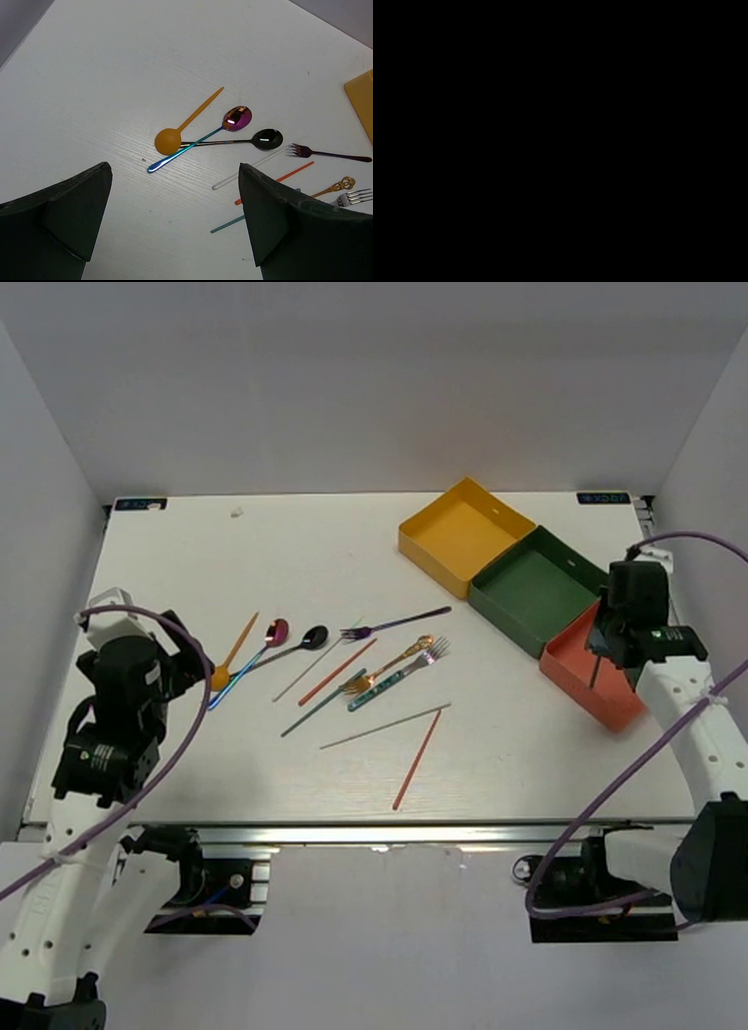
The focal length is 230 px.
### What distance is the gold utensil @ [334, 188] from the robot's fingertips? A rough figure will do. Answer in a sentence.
I estimate 43 cm.

